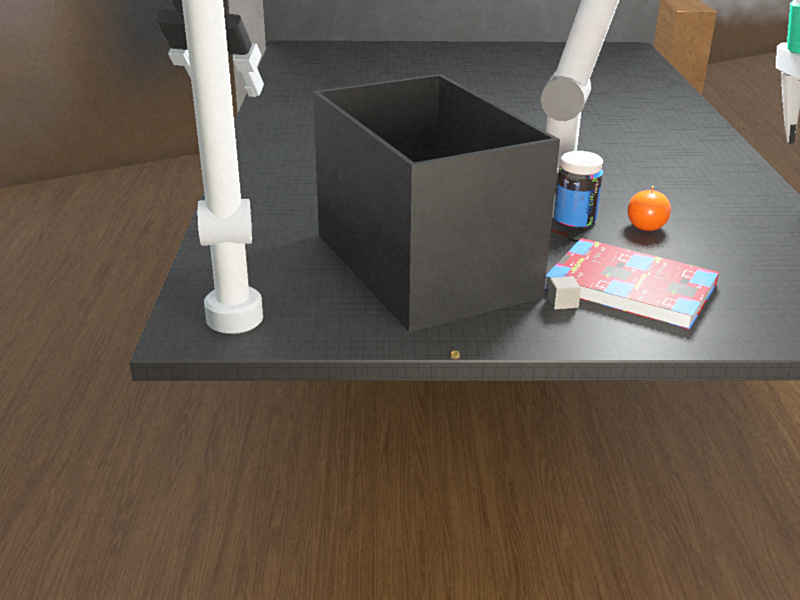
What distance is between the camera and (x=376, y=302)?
1.182 metres

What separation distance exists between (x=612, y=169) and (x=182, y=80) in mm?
2151

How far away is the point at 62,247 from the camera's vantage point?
9.077 ft

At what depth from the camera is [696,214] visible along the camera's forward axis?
1429 mm

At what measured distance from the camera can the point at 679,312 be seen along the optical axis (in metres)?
1.128

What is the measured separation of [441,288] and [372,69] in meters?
1.139

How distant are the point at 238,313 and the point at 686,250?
2.165ft

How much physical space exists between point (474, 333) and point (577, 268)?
20.2 centimetres

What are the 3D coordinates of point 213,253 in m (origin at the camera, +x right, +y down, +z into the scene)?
(-0.222, -0.055, 1.076)

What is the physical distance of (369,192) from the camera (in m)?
1.137

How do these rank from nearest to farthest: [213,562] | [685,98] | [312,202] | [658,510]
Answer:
1. [312,202]
2. [213,562]
3. [658,510]
4. [685,98]

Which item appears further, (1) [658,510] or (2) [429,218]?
(1) [658,510]

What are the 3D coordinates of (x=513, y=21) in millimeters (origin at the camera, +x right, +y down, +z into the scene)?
(292, -716, 2322)

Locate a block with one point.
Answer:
(564, 292)

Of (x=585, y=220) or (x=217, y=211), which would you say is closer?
(x=217, y=211)

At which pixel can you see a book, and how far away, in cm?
(637,282), 119.3 cm

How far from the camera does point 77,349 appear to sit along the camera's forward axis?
2.279 metres

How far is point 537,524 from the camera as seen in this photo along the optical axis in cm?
176.1

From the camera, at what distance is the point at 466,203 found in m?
1.068
